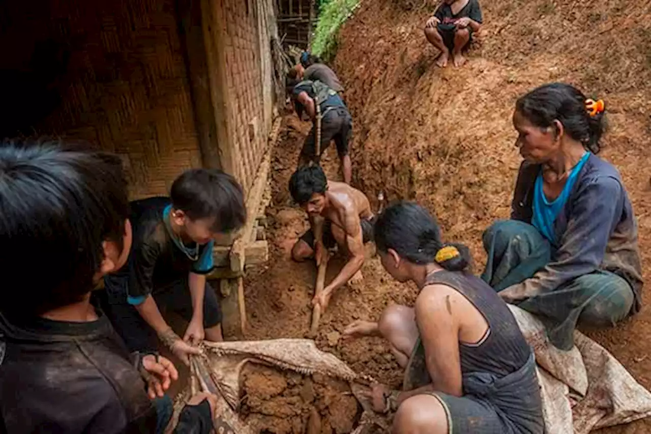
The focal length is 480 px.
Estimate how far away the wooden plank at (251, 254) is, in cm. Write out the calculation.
Endpoints: (214, 258), (268, 251)
Actual size ~ 33.7 cm
Apparent size = sqrt((268 - 214)**2 + (258 - 251)**2) = 54 px
Depth = focal length * actual size / apparent size = 480 * 33.7 / 54 = 299.6 cm
